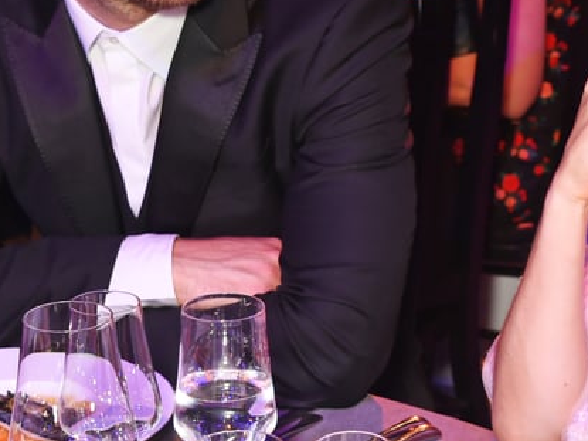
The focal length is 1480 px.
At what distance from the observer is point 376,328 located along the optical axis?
1789 mm

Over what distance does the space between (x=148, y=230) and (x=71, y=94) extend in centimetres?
22

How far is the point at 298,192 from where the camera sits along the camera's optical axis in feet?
6.39

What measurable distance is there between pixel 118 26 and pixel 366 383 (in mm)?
682

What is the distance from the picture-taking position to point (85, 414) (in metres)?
1.26

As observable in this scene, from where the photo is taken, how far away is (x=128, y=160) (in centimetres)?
212

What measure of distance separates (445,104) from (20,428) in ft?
4.10

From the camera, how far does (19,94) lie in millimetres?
2066

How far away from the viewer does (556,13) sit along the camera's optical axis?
128 inches

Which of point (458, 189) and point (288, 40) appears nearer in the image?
point (288, 40)

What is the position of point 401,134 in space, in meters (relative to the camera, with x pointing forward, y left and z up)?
(2.01, -0.15, 0.12)

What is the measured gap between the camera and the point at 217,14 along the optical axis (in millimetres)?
2025

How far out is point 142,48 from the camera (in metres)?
2.09

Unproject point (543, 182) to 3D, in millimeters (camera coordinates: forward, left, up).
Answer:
(3194, -542, 82)

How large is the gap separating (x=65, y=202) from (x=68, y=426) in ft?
2.82

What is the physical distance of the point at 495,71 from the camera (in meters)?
2.50

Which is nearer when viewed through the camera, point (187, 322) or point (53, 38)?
point (187, 322)

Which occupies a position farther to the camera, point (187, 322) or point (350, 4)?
point (350, 4)

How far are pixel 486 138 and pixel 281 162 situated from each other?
0.62 metres

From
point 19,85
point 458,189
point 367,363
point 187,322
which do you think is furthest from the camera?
point 458,189

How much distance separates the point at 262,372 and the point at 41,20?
2.94ft

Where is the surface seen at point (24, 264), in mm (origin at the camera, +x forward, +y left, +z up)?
(1875, 329, -53)

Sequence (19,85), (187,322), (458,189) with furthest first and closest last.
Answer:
(458,189)
(19,85)
(187,322)
